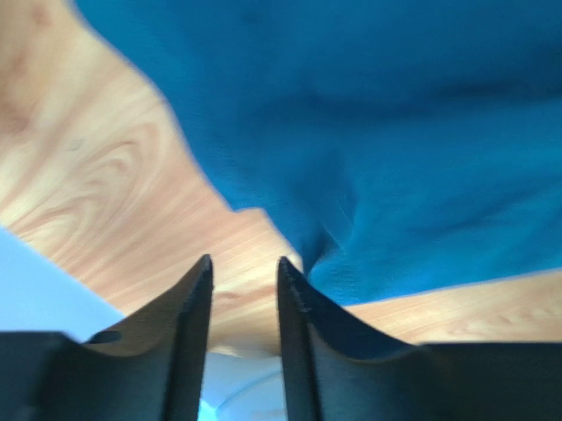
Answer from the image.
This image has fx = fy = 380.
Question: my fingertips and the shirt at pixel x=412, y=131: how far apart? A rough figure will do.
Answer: 9 cm away.

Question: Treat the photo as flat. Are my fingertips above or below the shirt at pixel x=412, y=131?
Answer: The fingertips appear below the shirt at pixel x=412, y=131 in the photo.

